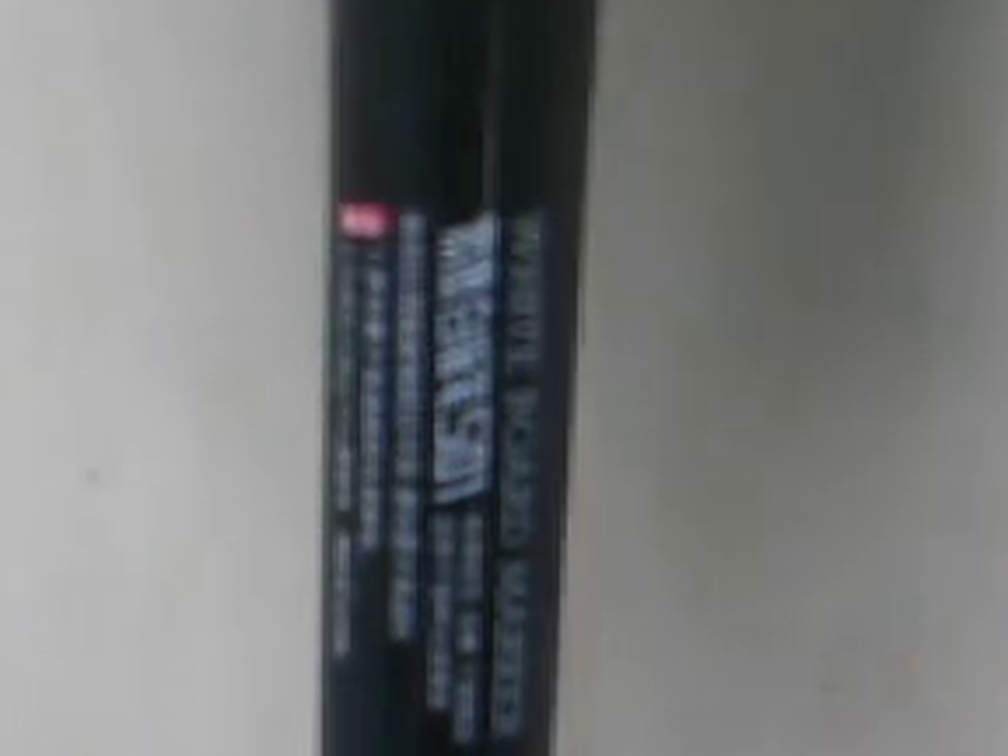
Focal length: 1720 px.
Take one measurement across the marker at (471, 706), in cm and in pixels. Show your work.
True span ≈ 1.3 cm
Edges: (324, 704), (551, 708)
Span in pixels = √((551 − 324)² + (708 − 704)²) = 227 px
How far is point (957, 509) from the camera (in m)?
0.13
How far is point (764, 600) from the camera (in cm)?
13.8
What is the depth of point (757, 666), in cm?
14.0
